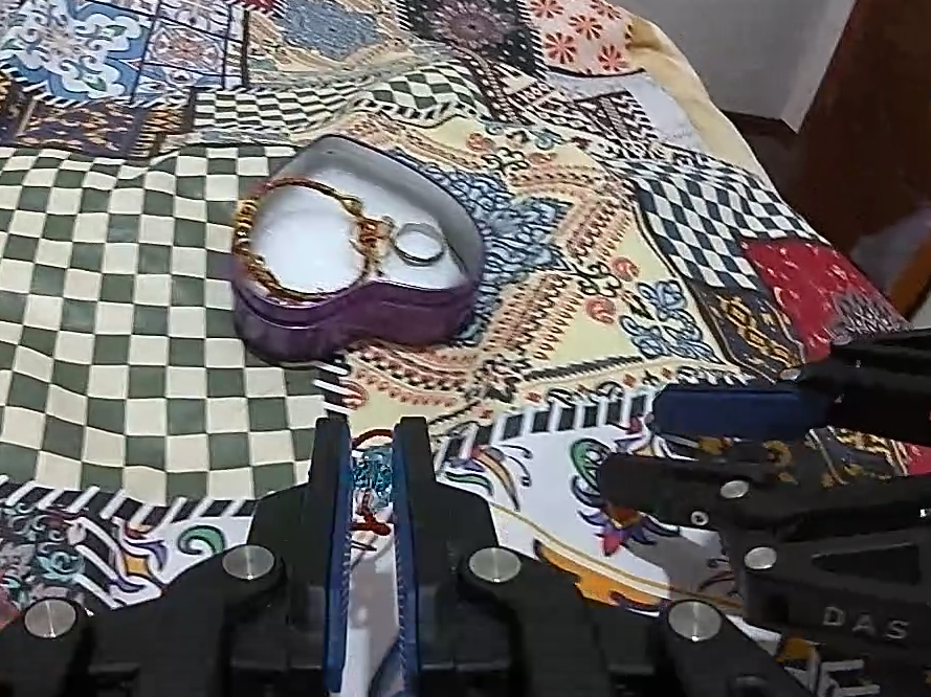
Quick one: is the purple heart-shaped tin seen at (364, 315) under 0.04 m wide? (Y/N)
N
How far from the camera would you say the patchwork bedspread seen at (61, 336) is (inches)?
9.0 in
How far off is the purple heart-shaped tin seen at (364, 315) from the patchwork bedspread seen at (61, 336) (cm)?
11.9 cm
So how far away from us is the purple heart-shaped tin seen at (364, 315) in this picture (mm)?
244 mm
